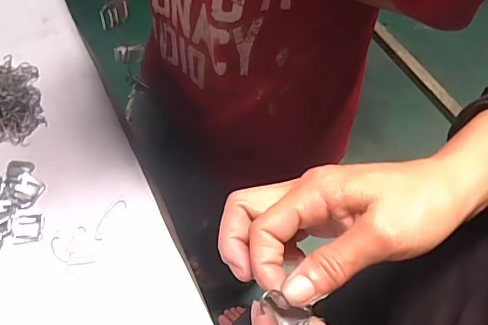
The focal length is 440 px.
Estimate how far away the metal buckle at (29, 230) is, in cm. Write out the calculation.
Edge pixels: (11, 228), (42, 228)
Actual size ≈ 3.3 cm
Size in pixels = 42 − 11 = 31 px
Depth = focal length × actual size / size in pixels = 440 × 3.3 / 31 = 46.8 cm
